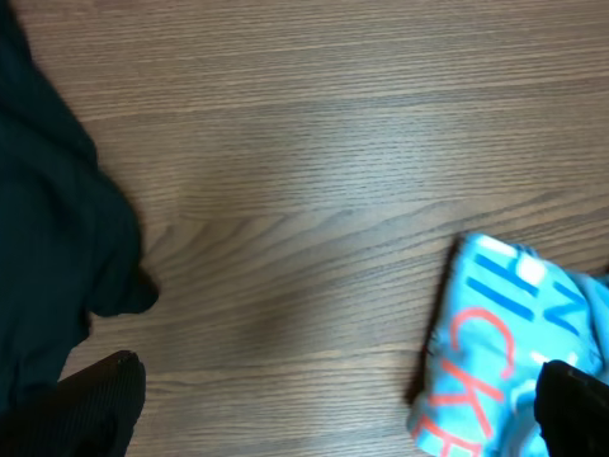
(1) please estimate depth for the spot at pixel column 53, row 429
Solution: 7.1 cm
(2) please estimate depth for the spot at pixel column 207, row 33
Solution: 33.8 cm
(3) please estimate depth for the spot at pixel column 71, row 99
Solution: 34.3 cm
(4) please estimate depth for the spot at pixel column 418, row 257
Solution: 34.5 cm
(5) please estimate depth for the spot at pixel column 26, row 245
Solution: 31.6 cm
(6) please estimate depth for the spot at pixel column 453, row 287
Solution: 32.6 cm
